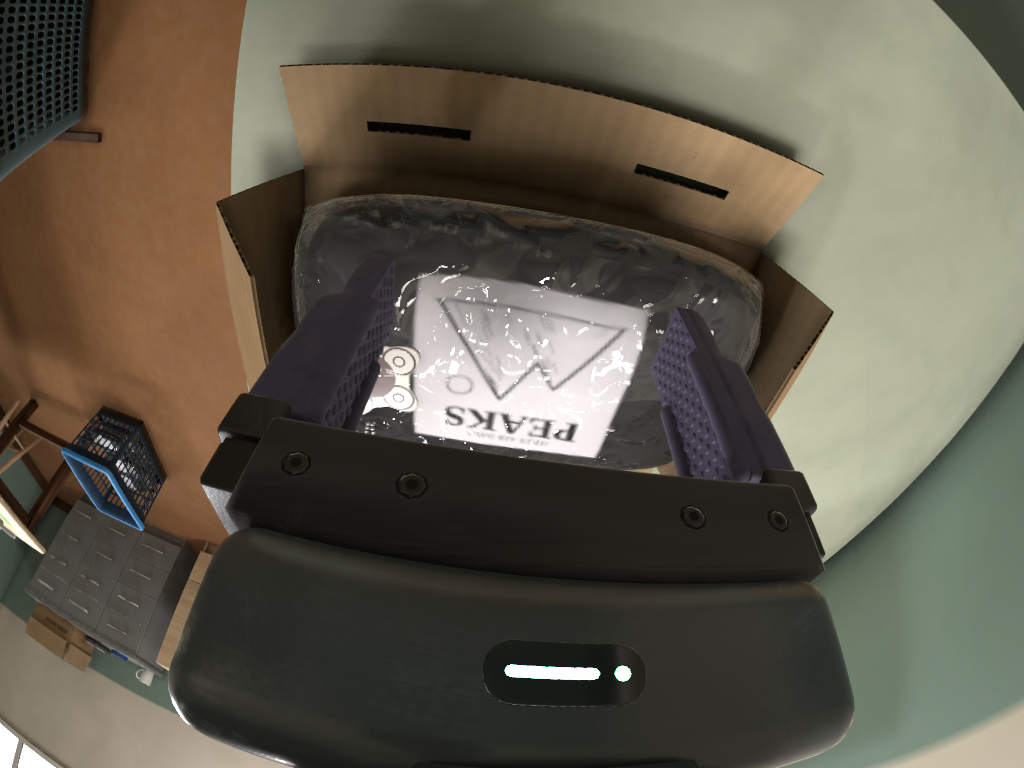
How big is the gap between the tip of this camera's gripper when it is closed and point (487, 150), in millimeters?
74

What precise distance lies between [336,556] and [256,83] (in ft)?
0.682

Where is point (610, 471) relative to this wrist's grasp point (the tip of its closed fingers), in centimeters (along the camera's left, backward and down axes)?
(-0.9, 8.2, 3.8)

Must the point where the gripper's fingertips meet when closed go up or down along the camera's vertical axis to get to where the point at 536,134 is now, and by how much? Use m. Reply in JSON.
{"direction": "up", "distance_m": 0.072}

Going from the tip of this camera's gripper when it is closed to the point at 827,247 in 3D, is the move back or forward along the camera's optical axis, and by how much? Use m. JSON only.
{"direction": "forward", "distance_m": 0.035}

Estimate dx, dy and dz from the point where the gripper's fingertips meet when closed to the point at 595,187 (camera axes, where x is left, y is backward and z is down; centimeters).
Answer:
(-2.8, -2.5, -6.0)

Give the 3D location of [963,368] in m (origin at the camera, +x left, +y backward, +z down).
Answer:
(-0.352, -0.225, -0.012)

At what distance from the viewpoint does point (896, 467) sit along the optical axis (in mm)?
296

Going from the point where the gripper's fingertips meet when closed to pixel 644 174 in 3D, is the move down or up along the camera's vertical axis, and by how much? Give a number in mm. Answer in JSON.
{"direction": "up", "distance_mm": 63}

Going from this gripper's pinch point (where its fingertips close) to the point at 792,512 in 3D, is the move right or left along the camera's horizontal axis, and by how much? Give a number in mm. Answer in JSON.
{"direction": "right", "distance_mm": 43}

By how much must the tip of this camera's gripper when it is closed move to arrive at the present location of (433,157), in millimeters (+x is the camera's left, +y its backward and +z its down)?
(40, -18, -71)

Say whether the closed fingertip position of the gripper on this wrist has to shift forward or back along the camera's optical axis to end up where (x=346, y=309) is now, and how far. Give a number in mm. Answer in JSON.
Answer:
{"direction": "back", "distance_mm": 42}

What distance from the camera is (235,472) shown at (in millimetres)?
68

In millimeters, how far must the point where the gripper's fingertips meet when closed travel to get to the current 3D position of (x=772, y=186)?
119

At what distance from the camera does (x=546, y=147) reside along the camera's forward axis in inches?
6.31

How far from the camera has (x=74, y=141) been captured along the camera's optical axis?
29.22 inches

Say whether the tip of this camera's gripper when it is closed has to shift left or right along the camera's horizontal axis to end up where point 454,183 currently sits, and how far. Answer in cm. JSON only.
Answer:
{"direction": "left", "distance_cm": 3.2}

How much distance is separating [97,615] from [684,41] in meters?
3.197

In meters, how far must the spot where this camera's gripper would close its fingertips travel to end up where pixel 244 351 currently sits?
0.121

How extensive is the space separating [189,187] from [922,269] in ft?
4.578
